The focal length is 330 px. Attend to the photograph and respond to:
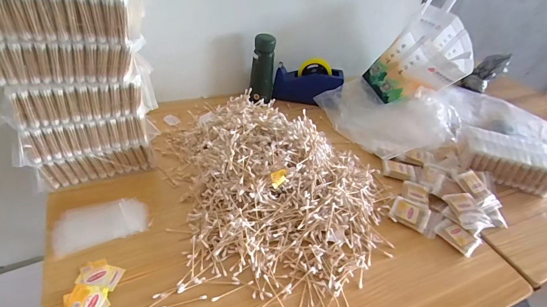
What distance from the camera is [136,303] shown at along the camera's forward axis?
1.652 feet

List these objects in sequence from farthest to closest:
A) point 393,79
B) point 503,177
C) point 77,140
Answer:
point 393,79
point 503,177
point 77,140

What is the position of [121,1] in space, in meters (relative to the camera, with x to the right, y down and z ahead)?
(-0.218, -0.219, 0.474)

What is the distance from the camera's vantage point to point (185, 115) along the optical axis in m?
0.885

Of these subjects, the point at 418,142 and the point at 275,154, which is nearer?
the point at 275,154

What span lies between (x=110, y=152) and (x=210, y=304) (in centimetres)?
35.8

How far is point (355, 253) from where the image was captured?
1.988ft

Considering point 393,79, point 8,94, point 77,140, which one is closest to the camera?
point 8,94

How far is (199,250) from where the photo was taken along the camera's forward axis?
57.7cm

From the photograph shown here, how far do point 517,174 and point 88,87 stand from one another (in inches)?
36.79

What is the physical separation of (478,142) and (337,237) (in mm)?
464

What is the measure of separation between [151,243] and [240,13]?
719 millimetres

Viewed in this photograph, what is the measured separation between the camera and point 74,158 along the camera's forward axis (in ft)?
2.057

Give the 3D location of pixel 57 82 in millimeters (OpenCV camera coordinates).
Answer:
(-351, -116, 534)

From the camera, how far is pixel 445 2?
95.3cm

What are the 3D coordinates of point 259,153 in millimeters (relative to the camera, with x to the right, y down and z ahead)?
(-29, 0, 658)

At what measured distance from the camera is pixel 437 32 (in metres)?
1.002

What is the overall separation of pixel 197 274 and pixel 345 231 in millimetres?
284

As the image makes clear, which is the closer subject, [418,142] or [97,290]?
[97,290]

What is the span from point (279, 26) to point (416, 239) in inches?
28.06

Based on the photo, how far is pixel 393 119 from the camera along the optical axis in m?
0.920

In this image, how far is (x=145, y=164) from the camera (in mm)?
714
